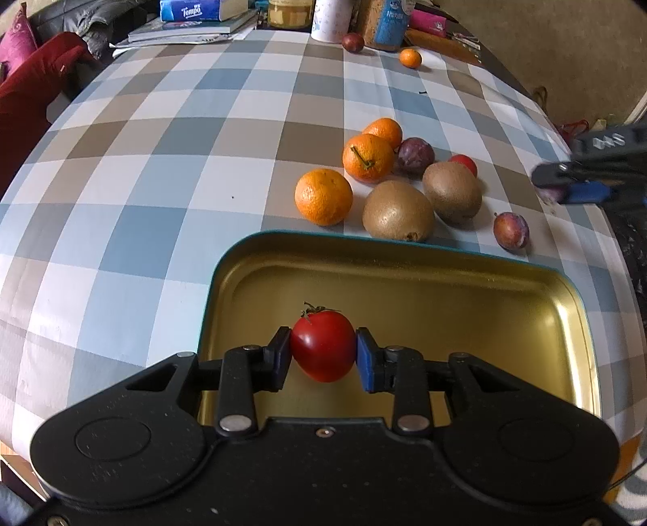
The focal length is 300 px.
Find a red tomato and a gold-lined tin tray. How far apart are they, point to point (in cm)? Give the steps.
Red tomato: pixel (322, 345), depth ~ 13.3 cm
Gold-lined tin tray: pixel (445, 291), depth ~ 21.9 cm
Offset in the image plane ~ 9.4 cm
Depth offset = 21.9 - 13.3 = 8.6 cm
Distance = sqrt(offset in the image plane**2 + depth offset**2) = sqrt(9.4**2 + 8.6**2) = 12.7 cm
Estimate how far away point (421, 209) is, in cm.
19.8
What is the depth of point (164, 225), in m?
0.21
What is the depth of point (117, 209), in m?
0.21
